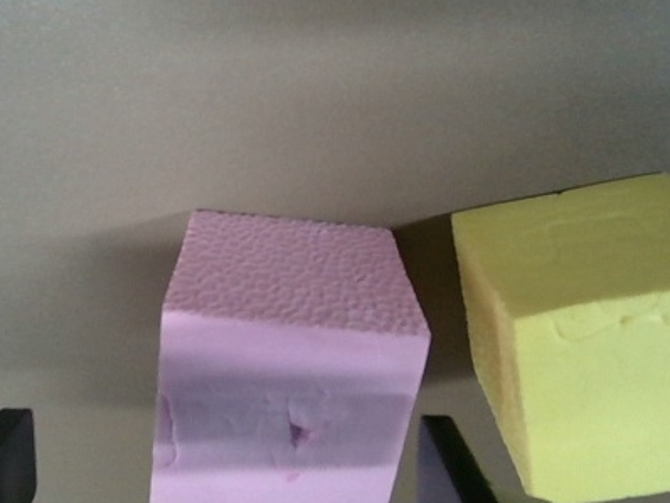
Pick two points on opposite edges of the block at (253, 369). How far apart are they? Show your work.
Actual size ≈ 5.9 cm
Edges: (161, 361), (418, 384)
Apparent size = √((418 - 161)² + (384 - 361)²) = 258 px
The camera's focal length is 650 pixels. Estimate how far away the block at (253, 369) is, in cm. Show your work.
Distance from the camera = focal length · actual size / apparent size = 650 · 5.9 / 258 = 14.9 cm
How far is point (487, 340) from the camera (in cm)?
17.3
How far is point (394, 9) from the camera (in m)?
0.17
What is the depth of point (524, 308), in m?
0.14
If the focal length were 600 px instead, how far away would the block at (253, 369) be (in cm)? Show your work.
Distance from the camera = focal length · actual size / apparent size = 600 · 5.9 / 258 = 13.7 cm
